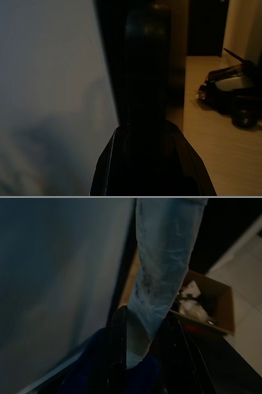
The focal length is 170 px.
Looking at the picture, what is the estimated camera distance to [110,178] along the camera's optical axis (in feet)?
0.215

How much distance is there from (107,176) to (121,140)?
0.019m

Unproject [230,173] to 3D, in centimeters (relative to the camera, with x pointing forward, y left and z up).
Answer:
(82.6, -49.9, -39.3)

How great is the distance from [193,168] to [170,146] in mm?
12

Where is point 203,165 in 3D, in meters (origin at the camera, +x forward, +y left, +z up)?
(0.071, -0.031, -0.030)

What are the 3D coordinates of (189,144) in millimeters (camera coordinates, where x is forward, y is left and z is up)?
(79, -28, -23)

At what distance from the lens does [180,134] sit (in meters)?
0.084

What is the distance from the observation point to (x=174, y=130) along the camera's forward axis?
8.5 cm

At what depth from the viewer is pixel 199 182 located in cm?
6.3

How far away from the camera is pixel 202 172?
0.223ft

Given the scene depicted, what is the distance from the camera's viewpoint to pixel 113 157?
0.240ft

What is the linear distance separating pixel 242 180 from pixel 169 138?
3.197 ft

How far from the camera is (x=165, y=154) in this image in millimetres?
69

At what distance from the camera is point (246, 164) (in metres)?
0.848

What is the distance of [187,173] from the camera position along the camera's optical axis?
0.065 metres

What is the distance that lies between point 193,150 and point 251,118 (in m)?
1.171
